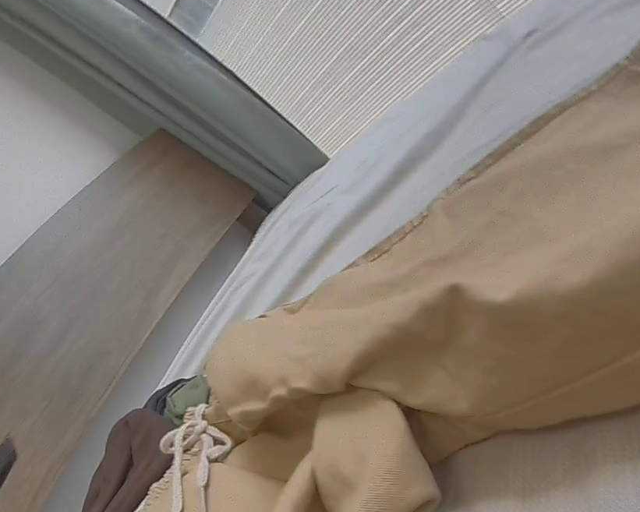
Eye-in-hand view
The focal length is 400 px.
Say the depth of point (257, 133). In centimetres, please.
~120.6 centimetres
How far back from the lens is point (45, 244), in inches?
~35.8 inches
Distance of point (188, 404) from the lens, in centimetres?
~37.8 centimetres
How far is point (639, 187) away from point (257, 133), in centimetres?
~114.6 centimetres
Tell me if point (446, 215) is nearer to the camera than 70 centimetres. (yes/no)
yes
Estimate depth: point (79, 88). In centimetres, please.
~125.2 centimetres
